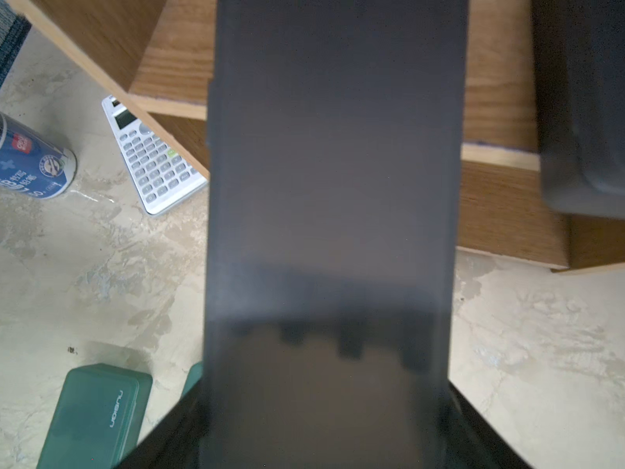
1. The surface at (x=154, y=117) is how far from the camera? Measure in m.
0.145 m.
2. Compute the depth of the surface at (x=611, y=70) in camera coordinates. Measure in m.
0.073 m.
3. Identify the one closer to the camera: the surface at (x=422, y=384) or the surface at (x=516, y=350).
The surface at (x=422, y=384).
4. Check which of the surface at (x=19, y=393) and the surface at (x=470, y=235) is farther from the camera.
The surface at (x=19, y=393).
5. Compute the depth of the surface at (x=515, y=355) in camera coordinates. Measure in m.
0.230 m.
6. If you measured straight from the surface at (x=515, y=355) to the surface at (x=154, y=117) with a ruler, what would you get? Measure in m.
0.324 m.
